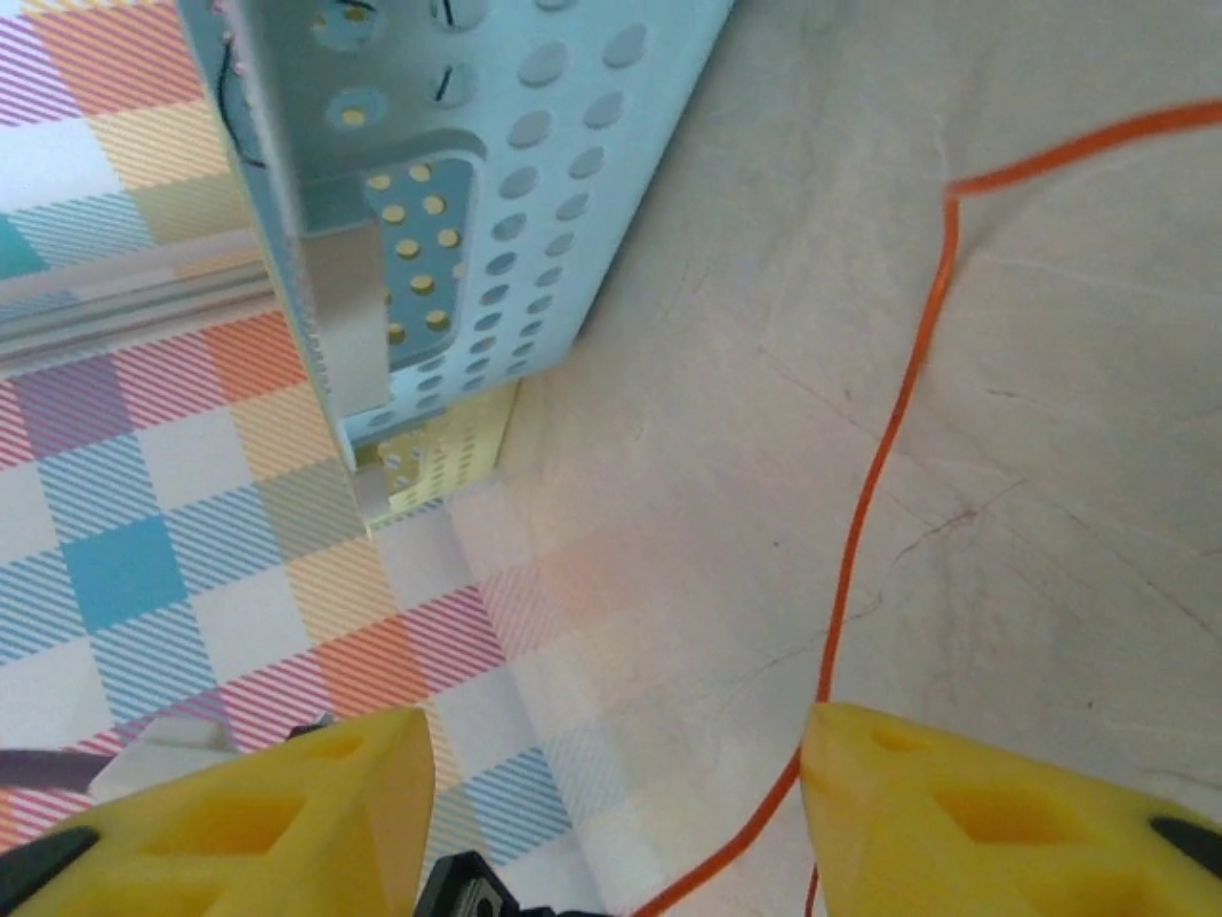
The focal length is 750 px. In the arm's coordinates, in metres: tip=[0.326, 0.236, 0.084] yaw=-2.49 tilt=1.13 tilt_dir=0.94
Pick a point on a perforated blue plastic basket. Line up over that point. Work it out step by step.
Perforated blue plastic basket: pixel (461, 151)
Spot straight below the gripper: (1029, 545)
Gap right in the image ≈ -0.082 m
Gap up in the image ≈ 0.045 m
Image right, in the arm's axes = (cos(yaw), sin(yaw)) = (cos(-2.49), sin(-2.49)) = (-0.795, -0.606)
Image up, in the arm's axes = (-sin(yaw), cos(yaw)) = (0.606, -0.795)
Move = gap right × image right + gap up × image up = -0.082 × (-0.795, -0.606) + 0.045 × (0.606, -0.795) = (0.092, 0.014) m
New position = tip + move = (0.326, 0.236) + (0.092, 0.014) = (0.418, 0.250) m
Length of the move = √(0.092² + 0.014²) = 0.093 m
Already lined up (within 0.02 m)? 0.093 ≥ 0.02, so no
